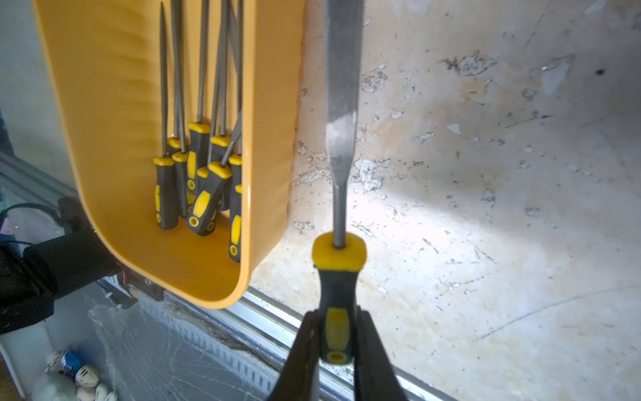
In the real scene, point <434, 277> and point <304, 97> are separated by 15.1 centimetres, point to point.
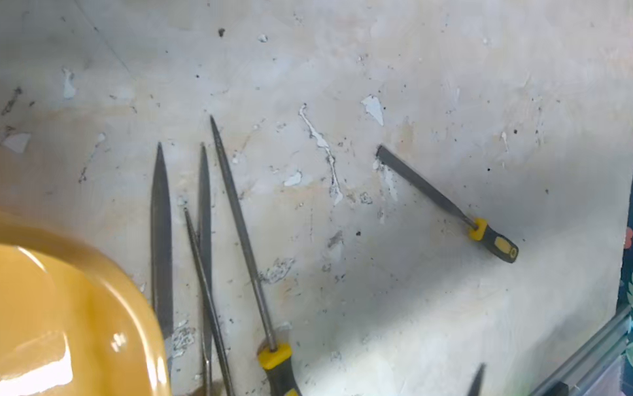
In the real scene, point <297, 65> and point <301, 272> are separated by 10.5 centimetres, point to point.
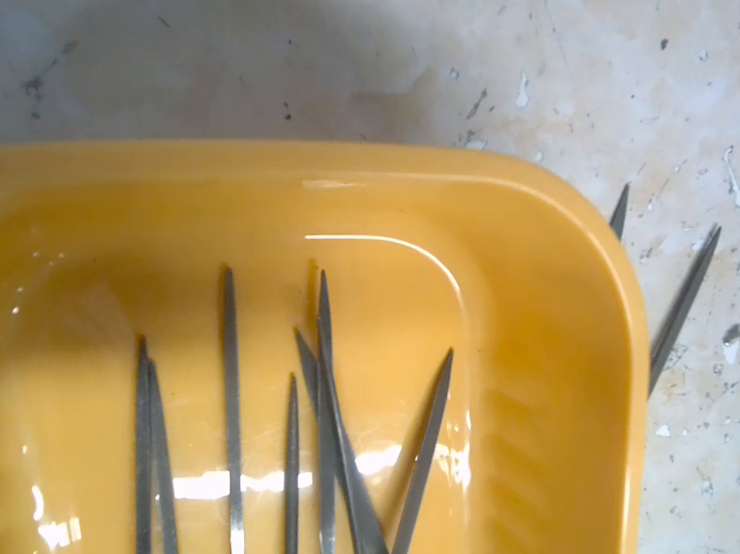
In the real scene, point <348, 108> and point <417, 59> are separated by 2.6 centimetres, point to point.
